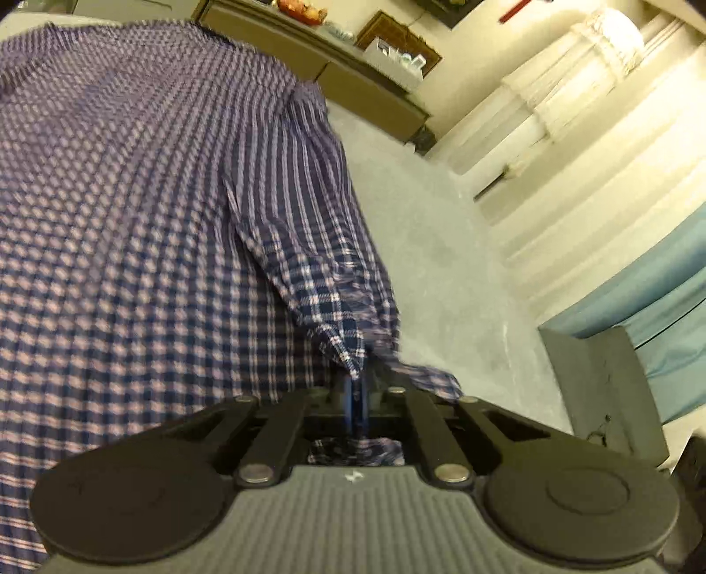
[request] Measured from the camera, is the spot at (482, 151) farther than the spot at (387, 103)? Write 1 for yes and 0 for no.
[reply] 1
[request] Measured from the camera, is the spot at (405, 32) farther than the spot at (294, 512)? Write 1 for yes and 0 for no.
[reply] 1
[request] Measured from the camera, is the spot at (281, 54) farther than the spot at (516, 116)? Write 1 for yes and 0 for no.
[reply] 0
